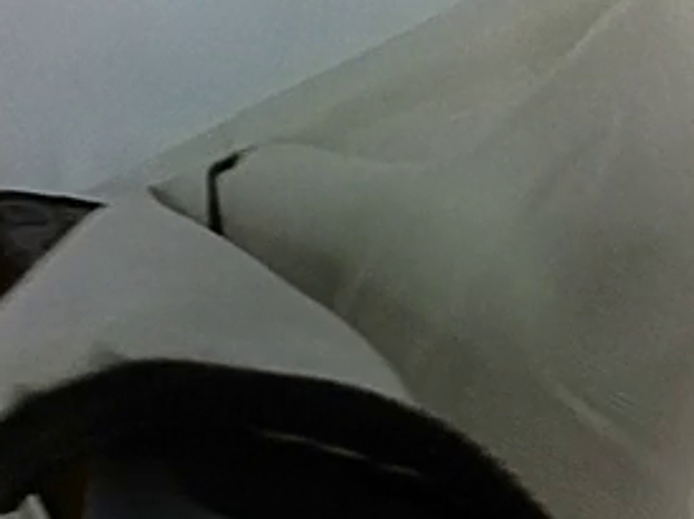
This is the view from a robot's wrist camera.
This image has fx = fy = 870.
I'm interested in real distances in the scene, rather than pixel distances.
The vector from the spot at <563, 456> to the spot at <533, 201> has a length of 9 cm.
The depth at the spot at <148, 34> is 43 cm.
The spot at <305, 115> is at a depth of 36 cm.
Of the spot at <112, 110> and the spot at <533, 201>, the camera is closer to the spot at <533, 201>.
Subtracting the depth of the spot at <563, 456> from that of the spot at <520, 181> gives 4 cm.
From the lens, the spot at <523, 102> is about 31 cm away.
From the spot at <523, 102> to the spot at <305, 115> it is 9 cm.
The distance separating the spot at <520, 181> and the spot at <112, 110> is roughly 22 cm.
